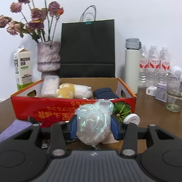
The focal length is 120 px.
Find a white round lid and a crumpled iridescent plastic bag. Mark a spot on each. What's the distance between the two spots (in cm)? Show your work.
White round lid: pixel (133, 118), depth ≈ 24.1 cm
Crumpled iridescent plastic bag: pixel (94, 122), depth ≈ 12.8 cm
Offset across the image ≈ 8.7 cm
Depth offset = 24.1 − 12.8 = 11.3 cm
Distance = √(offset across the image² + depth offset²) = √(8.7² + 11.3²) = 14.3 cm
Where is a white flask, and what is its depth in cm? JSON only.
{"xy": [131, 63], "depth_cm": 45.2}
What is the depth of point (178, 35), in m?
0.501
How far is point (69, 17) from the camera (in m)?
0.553
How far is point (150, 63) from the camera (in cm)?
53.1
